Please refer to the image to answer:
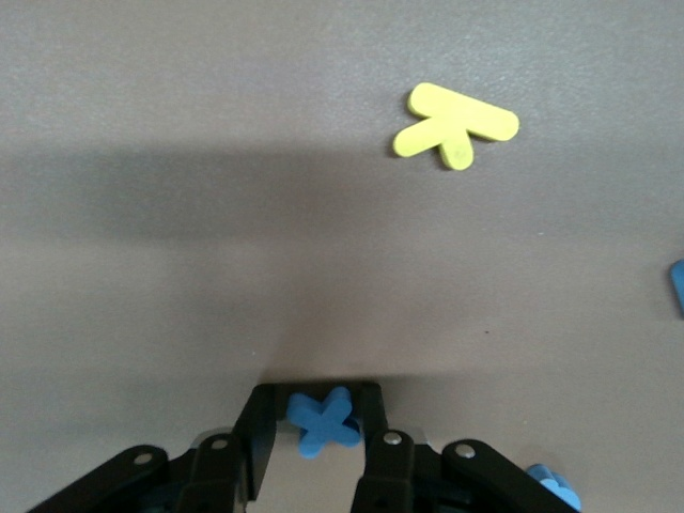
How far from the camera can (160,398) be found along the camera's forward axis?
158 millimetres

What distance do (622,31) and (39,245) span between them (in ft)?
0.656

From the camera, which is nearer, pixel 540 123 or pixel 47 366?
pixel 540 123

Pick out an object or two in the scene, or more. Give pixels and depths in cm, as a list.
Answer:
- blue X-shaped letter [324, 420]: 15.0 cm

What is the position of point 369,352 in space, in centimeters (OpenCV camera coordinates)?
(0.9, 3.4, 15.1)

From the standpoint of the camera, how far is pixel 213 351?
5.99 inches

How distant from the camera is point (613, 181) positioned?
0.133 meters

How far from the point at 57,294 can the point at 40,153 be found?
0.162ft

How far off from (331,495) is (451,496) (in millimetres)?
83

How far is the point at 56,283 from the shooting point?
0.146 meters

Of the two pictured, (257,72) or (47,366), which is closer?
(257,72)

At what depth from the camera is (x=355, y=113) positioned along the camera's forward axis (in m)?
0.129

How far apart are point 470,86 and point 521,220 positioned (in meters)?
0.046

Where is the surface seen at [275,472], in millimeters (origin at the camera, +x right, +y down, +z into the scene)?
(-28, 87, 167)

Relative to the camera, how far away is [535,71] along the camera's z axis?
0.125 meters

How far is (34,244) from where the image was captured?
14.2cm

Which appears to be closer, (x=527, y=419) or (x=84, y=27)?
(x=84, y=27)

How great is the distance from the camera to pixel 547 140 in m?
0.130
